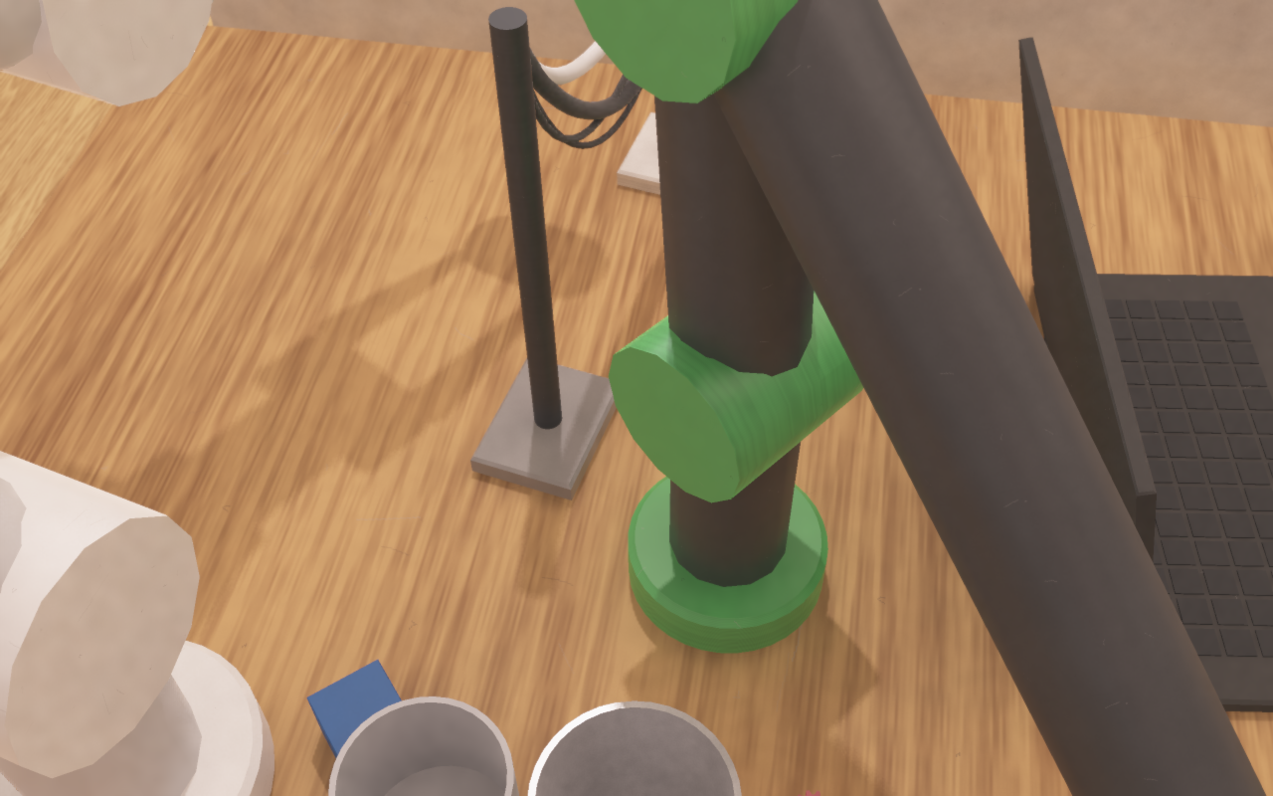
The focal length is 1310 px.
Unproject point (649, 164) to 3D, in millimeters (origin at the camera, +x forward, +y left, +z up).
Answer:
(957, -10, 171)

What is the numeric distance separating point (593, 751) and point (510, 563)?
7.33 inches

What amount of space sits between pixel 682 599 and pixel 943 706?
0.493 feet

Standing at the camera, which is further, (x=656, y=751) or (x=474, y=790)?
(x=474, y=790)

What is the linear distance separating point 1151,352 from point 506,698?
0.463 metres

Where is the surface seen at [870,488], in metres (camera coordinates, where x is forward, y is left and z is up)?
(0.790, -0.141, -0.054)

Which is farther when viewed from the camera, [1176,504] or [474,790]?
[1176,504]

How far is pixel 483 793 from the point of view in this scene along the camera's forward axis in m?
0.666

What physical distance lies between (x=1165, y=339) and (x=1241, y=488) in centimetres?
11.9

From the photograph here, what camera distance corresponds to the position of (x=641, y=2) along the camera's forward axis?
44.1 centimetres

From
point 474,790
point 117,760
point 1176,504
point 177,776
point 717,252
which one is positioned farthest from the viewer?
point 1176,504

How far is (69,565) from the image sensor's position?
1.552 feet

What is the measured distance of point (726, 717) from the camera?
2.283 ft

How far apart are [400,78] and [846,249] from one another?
690 millimetres

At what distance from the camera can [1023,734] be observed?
2.257ft

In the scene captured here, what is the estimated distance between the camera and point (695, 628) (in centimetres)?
70.1

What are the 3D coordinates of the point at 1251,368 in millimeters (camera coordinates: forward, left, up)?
(829, -390, 19)

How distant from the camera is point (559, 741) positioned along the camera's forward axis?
56.7 centimetres

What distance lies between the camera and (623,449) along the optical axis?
0.810 metres

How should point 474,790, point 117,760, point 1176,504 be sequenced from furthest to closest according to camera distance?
point 1176,504 > point 474,790 > point 117,760

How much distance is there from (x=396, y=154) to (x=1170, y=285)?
0.562 metres

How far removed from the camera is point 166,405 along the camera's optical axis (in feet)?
2.744
